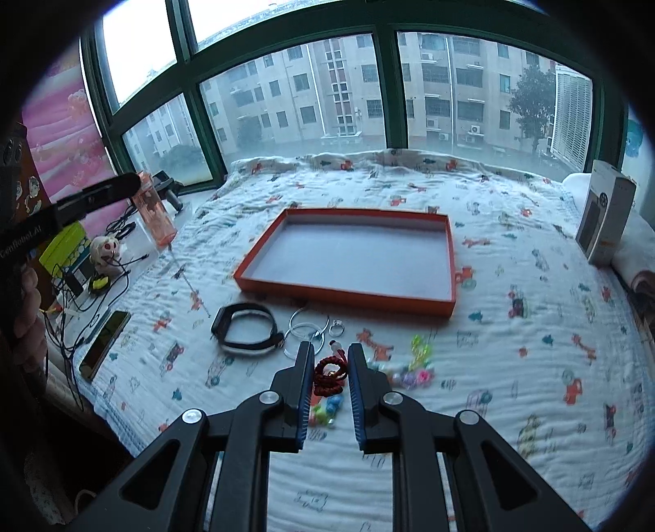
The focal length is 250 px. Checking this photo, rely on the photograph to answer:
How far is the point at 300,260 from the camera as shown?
1.288ft

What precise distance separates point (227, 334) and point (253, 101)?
0.675 m

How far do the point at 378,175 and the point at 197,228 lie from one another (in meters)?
0.458

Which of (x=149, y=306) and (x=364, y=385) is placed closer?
(x=364, y=385)

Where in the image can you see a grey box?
[605, 216]

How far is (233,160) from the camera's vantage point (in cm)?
75.4

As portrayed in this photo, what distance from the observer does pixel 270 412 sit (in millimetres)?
68

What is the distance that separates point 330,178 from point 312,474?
0.600 metres

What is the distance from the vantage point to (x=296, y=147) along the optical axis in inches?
26.43

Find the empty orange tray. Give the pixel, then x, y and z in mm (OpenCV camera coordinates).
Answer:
(348, 293), at (23, 12, 293)

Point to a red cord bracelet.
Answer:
[329, 375]

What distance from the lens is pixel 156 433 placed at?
0.681ft

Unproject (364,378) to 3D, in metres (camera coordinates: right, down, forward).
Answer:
(0.013, 0.035, 0.086)

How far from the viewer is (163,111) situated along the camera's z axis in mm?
641

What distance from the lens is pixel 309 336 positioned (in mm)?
291

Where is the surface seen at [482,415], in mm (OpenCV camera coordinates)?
(147, 126, 184)

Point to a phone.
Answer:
(104, 343)

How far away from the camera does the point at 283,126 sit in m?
0.628

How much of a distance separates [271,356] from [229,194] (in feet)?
1.807

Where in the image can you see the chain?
(184, 277)

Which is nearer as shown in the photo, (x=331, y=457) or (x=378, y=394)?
(x=378, y=394)

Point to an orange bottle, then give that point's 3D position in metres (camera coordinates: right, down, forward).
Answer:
[155, 213], at (-0.455, -0.184, 0.530)

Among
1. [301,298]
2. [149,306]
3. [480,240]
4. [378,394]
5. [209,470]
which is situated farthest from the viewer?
[149,306]
